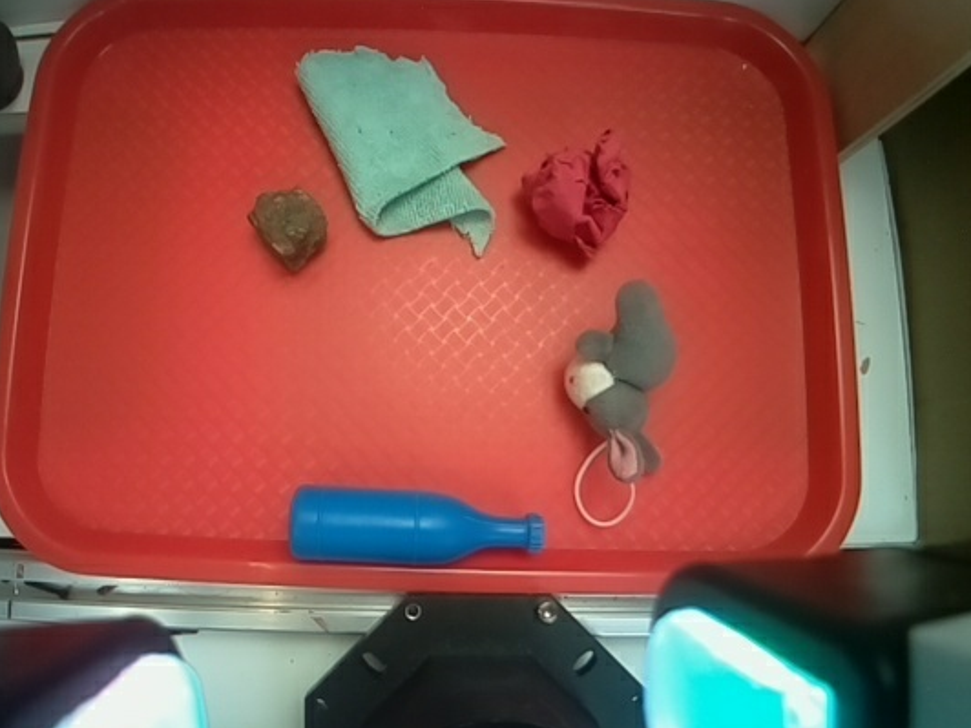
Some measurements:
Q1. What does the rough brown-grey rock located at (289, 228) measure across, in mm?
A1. 34mm

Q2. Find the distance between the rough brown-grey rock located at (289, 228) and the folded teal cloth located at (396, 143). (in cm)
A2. 6.5cm

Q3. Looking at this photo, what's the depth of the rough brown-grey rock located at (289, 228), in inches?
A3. 10.1in

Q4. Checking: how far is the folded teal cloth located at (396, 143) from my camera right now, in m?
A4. 0.272m

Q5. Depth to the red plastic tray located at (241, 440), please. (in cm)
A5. 27.4cm

